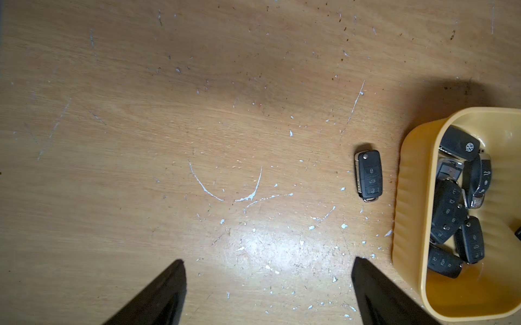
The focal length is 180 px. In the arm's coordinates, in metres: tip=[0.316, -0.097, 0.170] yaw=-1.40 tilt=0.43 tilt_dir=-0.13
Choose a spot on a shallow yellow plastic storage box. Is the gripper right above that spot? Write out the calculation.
Shallow yellow plastic storage box: pixel (482, 295)
Spot straight below the gripper: (251, 195)
Error right in the picture: about 0.329 m
Error up in the picture: about -0.139 m
Picture right, in the arm's axes = (cos(yaw), sin(yaw)) = (cos(-1.40), sin(-1.40)) = (0.170, -0.985)
Picture up, in the arm's axes = (-sin(yaw), cos(yaw)) = (0.985, 0.170)
Move = error right * picture right + error up * picture up = 0.329 * (0.170, -0.985) + (-0.139) * (0.985, 0.170) = (-0.081, -0.348) m
New position = tip + move = (0.316, -0.097) + (-0.081, -0.348) = (0.235, -0.445) m
Distance to move = sqrt((-0.081)^2 + (-0.348)^2) = 0.357 m
Lined up (within 0.02 m)? 0.357 >= 0.02, so no
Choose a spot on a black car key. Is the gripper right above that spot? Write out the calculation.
Black car key: pixel (368, 164)
Spot straight below the gripper: (251, 195)
Error right in the picture: about 0.158 m
Error up in the picture: about 0.040 m
Picture right, in the arm's axes = (cos(yaw), sin(yaw)) = (cos(-1.40), sin(-1.40)) = (0.170, -0.985)
Picture up, in the arm's axes = (-sin(yaw), cos(yaw)) = (0.985, 0.170)
Move = error right * picture right + error up * picture up = 0.158 * (0.170, -0.985) + 0.040 * (0.985, 0.170) = (0.066, -0.149) m
New position = tip + move = (0.316, -0.097) + (0.066, -0.149) = (0.382, -0.246) m
Distance to move = sqrt(0.066^2 + (-0.149)^2) = 0.163 m
Lined up (within 0.02 m)? 0.163 >= 0.02, so no
